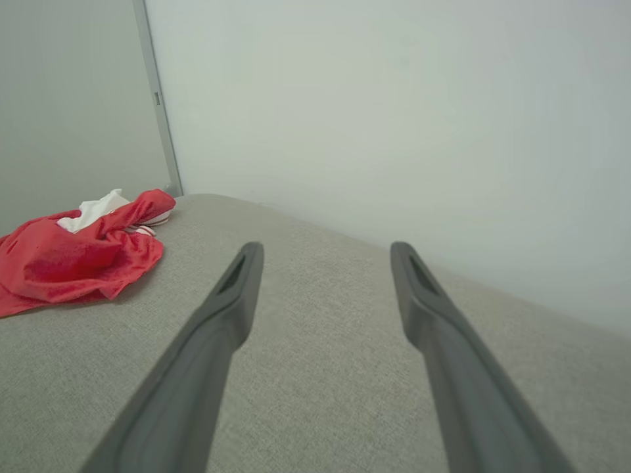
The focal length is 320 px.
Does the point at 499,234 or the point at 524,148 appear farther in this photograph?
the point at 499,234

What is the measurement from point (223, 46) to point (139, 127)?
34.9cm

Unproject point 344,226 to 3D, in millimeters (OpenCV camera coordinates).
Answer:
(62, -21, 688)

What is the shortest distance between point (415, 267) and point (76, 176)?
954 mm

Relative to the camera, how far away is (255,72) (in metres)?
0.673

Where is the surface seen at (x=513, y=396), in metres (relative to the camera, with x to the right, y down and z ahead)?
(0.038, 0.030, 0.059)

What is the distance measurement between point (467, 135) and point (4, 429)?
2.022ft

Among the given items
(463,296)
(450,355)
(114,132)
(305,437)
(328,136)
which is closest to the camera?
(450,355)

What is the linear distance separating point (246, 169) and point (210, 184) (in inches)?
6.87

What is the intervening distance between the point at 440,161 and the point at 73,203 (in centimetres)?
87.0

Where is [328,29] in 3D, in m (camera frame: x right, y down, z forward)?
(0.023, -0.359, 0.545)

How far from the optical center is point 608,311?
1.483 ft

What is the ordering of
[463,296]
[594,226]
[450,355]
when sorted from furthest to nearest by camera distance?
[594,226], [463,296], [450,355]

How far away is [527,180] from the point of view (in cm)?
45.5

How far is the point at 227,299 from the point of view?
0.081m

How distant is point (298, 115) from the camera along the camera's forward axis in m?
0.653

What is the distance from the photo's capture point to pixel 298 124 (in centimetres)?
66.0

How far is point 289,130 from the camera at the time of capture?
0.679 m

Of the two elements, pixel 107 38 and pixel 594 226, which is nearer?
pixel 594 226

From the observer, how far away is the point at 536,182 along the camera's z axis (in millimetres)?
449

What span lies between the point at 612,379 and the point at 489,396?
33.6 cm

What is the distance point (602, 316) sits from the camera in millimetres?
459

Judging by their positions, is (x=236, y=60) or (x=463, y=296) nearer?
(x=463, y=296)
